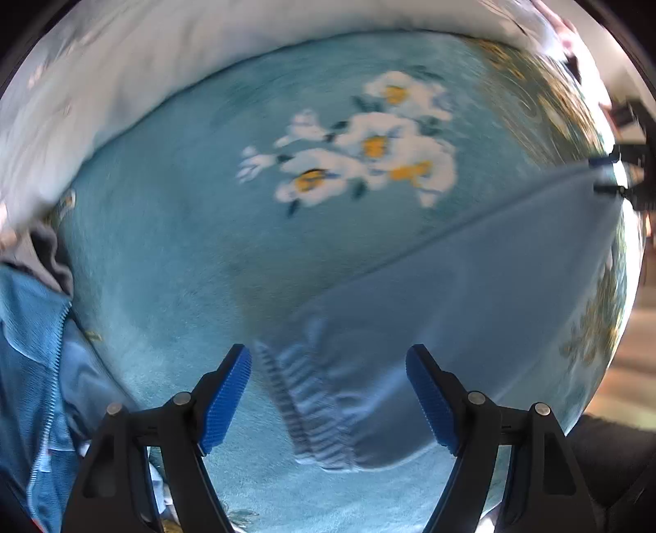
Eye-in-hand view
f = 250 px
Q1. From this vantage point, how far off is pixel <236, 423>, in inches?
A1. Approximately 6.8 inches.

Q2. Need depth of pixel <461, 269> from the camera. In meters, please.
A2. Approximately 0.181 meters.

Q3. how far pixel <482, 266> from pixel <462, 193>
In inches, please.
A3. Approximately 2.7 inches.

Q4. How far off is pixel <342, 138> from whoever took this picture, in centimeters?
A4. Approximately 18.5 centimeters.

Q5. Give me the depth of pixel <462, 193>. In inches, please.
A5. Approximately 7.6 inches.

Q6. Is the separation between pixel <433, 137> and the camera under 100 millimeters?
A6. No.

